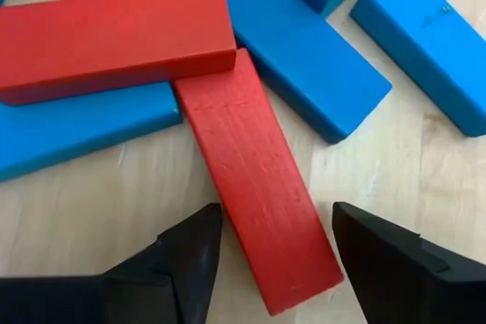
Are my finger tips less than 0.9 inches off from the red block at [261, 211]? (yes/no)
yes
